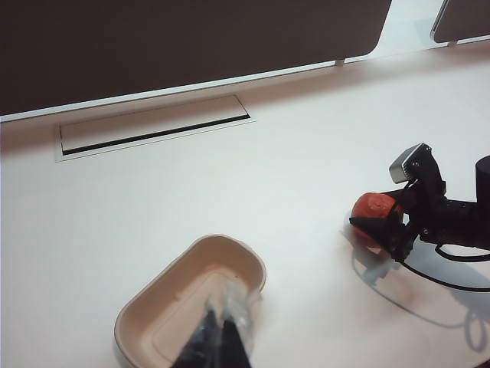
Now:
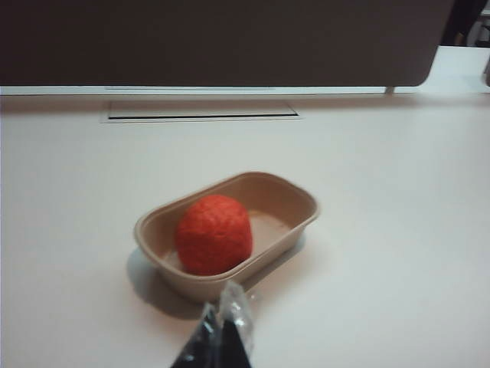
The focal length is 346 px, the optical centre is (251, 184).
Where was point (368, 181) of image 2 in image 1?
[312, 204]
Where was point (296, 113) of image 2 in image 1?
[248, 114]
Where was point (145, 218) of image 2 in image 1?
[120, 317]
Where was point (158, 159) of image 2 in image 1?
[120, 207]
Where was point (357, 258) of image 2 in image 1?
[298, 303]
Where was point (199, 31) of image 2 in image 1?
[137, 43]
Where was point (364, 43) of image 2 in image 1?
[310, 24]
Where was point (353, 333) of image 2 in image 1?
out of view
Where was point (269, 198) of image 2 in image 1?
[224, 254]
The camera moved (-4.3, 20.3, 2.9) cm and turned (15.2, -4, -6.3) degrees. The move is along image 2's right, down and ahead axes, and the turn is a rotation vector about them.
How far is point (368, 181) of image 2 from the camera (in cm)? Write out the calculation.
Same point in image 1: (312, 204)
Lens distortion: small
Without the rotation = (312, 204) rotated by (-15.2, 4, 6.3) degrees = (333, 309)
Disparity in y = 309 - 181 = 128 px
Pixels from centre = 309 - 184 = 125 px
Depth = (focal length * move down - pixels from centre * move ahead) / disparity = (346 * 20.3 - 125 * 2.9) / 128 = (7023.8 - 362.5) / 128 = 6661.3 / 128 = 52.0 cm
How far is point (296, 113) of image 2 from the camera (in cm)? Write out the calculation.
Same point in image 1: (248, 114)
Lens distortion: small
Without the rotation = (248, 114) rotated by (-15.2, 4, 6.3) degrees = (275, 208)
Disparity in y = 208 - 113 = 95 px
Pixels from centre = 208 - 184 = 24 px
Depth = (focal length * move down - pixels from centre * move ahead) / disparity = (346 * 20.3 - 24 * 2.9) / 95 = (7023.8 - 69.6) / 95 = 6954.2 / 95 = 73.2 cm
